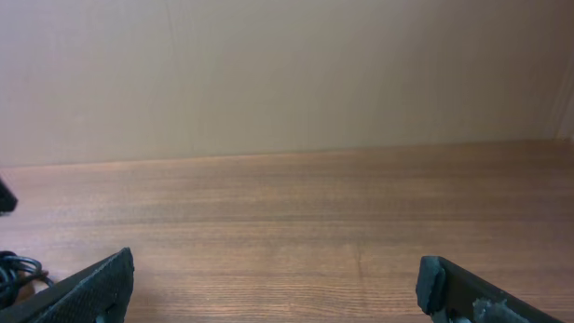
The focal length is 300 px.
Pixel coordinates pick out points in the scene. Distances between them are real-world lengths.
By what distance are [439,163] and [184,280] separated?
462 mm

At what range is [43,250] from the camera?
0.397 meters

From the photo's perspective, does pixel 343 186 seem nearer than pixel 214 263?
No

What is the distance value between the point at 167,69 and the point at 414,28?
45.4 cm

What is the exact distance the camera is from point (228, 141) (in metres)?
0.633

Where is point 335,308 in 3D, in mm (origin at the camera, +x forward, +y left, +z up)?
(295, -47, -143)

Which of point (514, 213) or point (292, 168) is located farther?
point (292, 168)

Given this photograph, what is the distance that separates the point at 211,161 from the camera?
617mm

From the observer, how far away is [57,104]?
0.606m

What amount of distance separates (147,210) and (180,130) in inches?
8.27

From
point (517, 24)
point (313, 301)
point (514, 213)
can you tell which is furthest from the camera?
point (517, 24)

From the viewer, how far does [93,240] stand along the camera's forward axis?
1.348 feet

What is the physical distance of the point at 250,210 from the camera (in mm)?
452

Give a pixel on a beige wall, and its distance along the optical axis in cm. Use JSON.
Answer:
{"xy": [283, 66], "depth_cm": 56.0}

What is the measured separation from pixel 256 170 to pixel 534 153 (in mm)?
511

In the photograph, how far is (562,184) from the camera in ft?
1.516

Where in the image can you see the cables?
[4,272]

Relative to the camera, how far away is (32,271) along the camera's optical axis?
1.121ft

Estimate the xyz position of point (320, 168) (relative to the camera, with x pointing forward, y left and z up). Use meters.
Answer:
(0.560, -0.061, -0.012)
